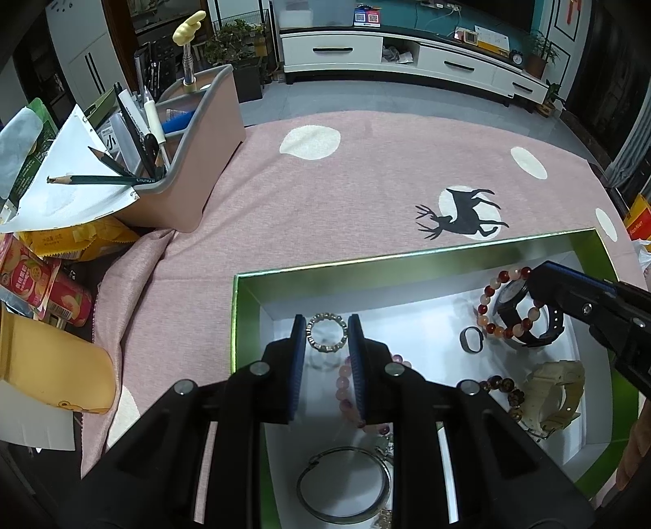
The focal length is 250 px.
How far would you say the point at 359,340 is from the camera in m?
0.10

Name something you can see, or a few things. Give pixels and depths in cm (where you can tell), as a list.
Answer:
- cream watch (558, 395)
- pink organizer bin (195, 163): 19.5 cm
- pink deer-print cloth (346, 191): 22.9 cm
- black watch (555, 325)
- green-rimmed box (407, 261): 11.2 cm
- small silver beaded ring bracelet (326, 332)

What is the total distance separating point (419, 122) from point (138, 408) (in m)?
0.44

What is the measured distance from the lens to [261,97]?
48.91 inches

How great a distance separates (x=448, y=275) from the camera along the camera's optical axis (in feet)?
0.44

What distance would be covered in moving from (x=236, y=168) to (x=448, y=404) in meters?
0.28

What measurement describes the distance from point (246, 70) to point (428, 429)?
5.112 ft

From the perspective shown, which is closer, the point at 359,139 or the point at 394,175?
the point at 394,175

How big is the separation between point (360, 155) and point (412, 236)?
11.2 cm

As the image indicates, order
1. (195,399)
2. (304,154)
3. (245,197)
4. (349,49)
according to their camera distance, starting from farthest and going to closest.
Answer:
1. (349,49)
2. (304,154)
3. (245,197)
4. (195,399)

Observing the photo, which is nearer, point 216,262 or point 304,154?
point 216,262

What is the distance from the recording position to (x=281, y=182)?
0.24m

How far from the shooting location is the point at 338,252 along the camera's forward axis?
0.20 meters

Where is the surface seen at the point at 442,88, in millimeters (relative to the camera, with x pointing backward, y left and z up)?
(-1304, -811, 1181)

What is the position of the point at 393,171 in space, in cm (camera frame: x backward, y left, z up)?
(-24.2, -7.0, 9.0)

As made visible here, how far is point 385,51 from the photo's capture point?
3.738 feet

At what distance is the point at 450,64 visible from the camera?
1.10 metres

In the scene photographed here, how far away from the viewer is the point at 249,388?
0.07m
